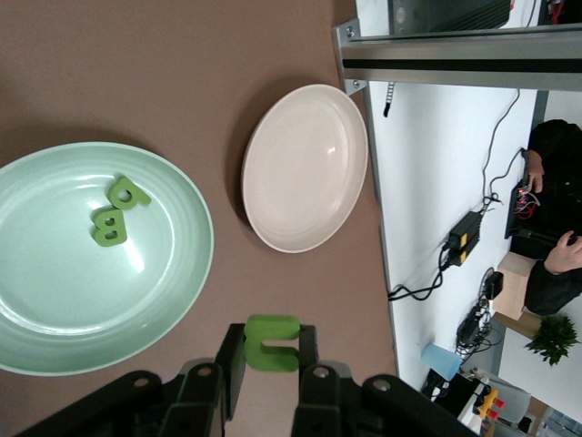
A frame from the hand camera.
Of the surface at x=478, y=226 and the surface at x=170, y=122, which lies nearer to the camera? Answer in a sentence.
The surface at x=170, y=122 is in front.
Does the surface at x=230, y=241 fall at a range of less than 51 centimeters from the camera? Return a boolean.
True
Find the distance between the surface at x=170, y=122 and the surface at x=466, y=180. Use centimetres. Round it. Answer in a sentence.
It's about 70 centimeters.
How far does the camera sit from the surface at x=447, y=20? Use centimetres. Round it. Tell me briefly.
47 centimeters or so.
